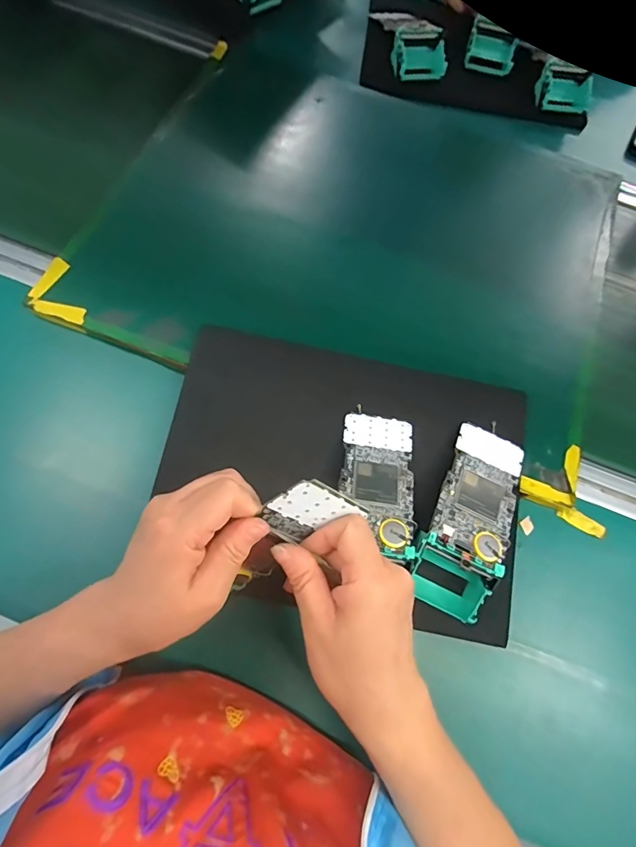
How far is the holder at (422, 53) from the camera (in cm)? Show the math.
Opposite edges: (423, 24), (423, 82)
Actual size ≈ 8.3 cm
Size in pixels = 82 - 24 = 58 px
Focal length ≈ 440 px
Distance = focal length × actual size / size in pixels = 440 × 8.3 / 58 = 63.0 cm
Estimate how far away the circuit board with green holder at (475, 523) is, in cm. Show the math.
Opposite edges: (505, 440), (443, 613)
Actual size ≈ 16.6 cm
Size in pixels = √((505 - 443)² + (613 - 440)²) = 184 px
Distance = focal length × actual size / size in pixels = 440 × 16.6 / 184 = 39.7 cm
